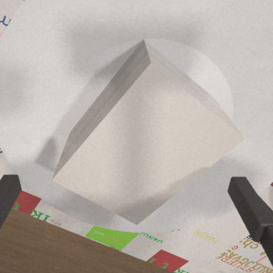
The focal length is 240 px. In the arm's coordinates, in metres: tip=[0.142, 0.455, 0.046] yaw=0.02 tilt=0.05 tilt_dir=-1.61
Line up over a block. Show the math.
Block: pixel (145, 138)
Spot straight below the gripper: (124, 162)
Gap right in the picture ≈ 0.009 m
Gap up in the picture ≈ 0.015 m
Picture right, in the arm's axes = (cos(yaw), sin(yaw)) = (cos(0.02), sin(0.02)) = (1.000, 0.020)
Picture up, in the arm's axes = (-sin(yaw), cos(yaw)) = (-0.020, 1.000)
Move = gap right * picture right + gap up * picture up = 0.009 * (1.000, 0.020) + 0.015 * (-0.020, 1.000) = (0.009, 0.015) m
Goal = tip + move = (0.142, 0.455) + (0.009, 0.015) = (0.151, 0.470) m
Distance to move = sqrt(0.009^2 + 0.015^2) = 0.017 m
Lined up before the move (within 0.02 m)? 0.017 < 0.02, so yes
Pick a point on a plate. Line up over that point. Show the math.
Plate: pixel (189, 28)
Spot straight below the gripper: (124, 162)
Gap right in the picture ≈ 0.034 m
Gap up in the picture ≈ 0.056 m
Picture right, in the arm's axes = (cos(yaw), sin(yaw)) = (cos(0.02), sin(0.02)) = (1.000, 0.020)
Picture up, in the arm's axes = (-sin(yaw), cos(yaw)) = (-0.020, 1.000)
Move = gap right * picture right + gap up * picture up = 0.034 * (1.000, 0.020) + 0.056 * (-0.020, 1.000) = (0.033, 0.057) m
Goal = tip + move = (0.142, 0.455) + (0.033, 0.057) = (0.175, 0.512) m
Distance to move = sqrt(0.033^2 + 0.057^2) = 0.066 m
Lined up before the move (within 0.02 m)? 0.066 >= 0.02, so no
